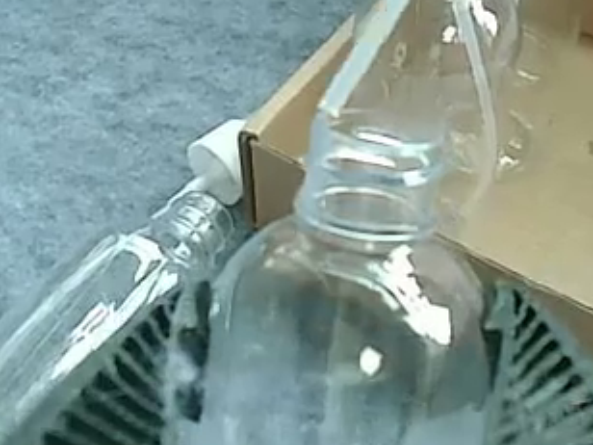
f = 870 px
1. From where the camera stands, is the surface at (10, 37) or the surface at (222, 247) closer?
surface at (222, 247)
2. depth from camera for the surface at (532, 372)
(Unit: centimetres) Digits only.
10.4
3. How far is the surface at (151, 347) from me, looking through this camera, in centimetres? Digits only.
11.2
